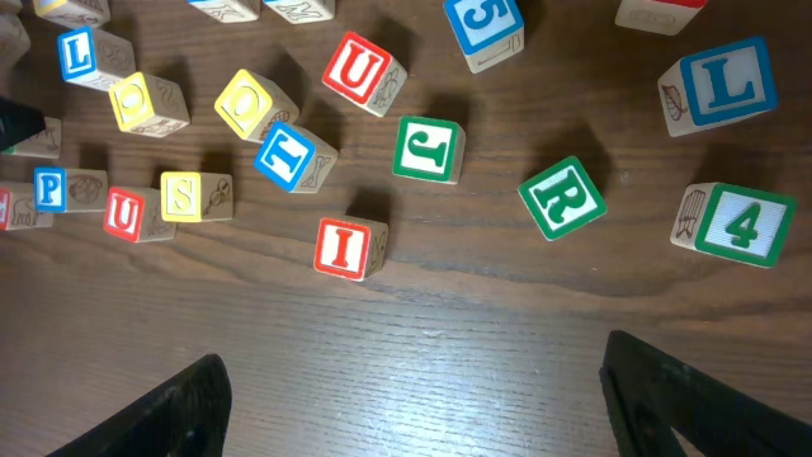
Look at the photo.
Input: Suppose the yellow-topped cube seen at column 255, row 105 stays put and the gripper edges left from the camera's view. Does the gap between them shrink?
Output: Yes.
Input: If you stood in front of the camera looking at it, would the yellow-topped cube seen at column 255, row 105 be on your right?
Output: Yes.
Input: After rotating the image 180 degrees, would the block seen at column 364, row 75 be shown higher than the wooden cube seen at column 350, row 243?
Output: No.
